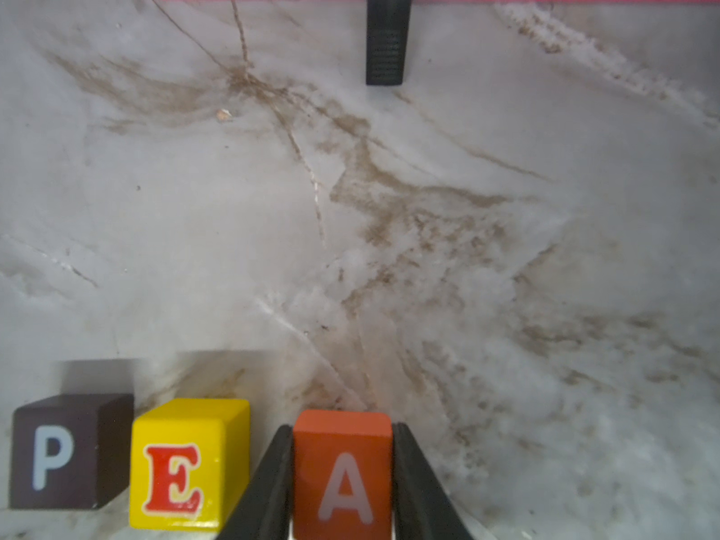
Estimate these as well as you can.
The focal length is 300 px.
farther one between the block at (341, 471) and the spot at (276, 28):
The spot at (276, 28)
